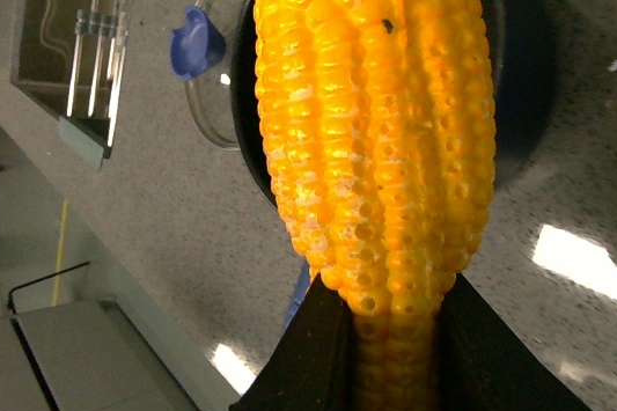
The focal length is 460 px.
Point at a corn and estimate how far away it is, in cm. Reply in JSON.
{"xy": [375, 87], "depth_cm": 7.6}
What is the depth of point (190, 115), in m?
0.472
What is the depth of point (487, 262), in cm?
25.7
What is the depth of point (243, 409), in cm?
5.9
